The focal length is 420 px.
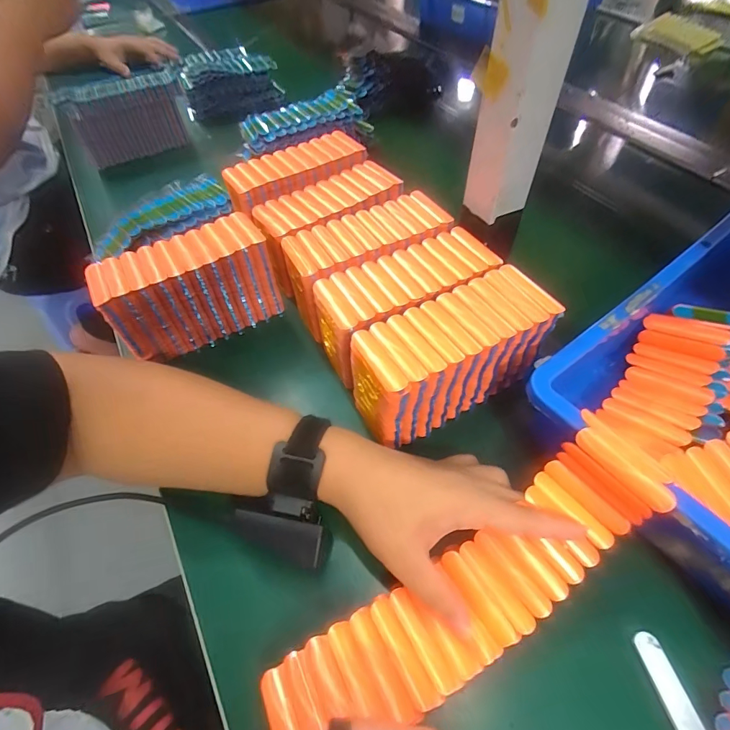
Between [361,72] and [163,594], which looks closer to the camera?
[163,594]

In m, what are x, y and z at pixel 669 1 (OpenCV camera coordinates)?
(0.860, -1.026, 1.171)

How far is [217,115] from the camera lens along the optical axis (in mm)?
783

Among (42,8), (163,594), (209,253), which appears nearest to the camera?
(209,253)

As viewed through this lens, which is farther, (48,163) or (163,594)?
(48,163)

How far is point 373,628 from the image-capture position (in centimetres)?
26.7

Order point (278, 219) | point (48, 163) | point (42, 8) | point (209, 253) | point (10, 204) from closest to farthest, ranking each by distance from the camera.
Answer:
1. point (209, 253)
2. point (278, 219)
3. point (42, 8)
4. point (10, 204)
5. point (48, 163)

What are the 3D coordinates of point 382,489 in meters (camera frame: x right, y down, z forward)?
(0.012, 0.082, 0.272)

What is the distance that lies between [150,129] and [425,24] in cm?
75.7

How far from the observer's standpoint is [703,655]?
0.869ft

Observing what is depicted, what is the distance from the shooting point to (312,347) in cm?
49.4

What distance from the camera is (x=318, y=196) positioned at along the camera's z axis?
45.2cm

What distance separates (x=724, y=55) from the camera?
102.4 cm

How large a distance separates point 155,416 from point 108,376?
0.160ft

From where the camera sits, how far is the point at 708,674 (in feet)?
0.849

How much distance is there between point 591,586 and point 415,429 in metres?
0.166

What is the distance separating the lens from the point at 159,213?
0.498m

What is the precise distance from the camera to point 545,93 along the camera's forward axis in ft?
1.000

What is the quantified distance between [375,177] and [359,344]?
0.887 feet

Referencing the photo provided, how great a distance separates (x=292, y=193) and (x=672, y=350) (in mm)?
396

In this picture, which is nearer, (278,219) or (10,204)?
(278,219)

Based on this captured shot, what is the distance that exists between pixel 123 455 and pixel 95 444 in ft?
0.075

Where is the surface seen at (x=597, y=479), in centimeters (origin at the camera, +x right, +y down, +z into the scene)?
(15.5, 7.7, 27.8)
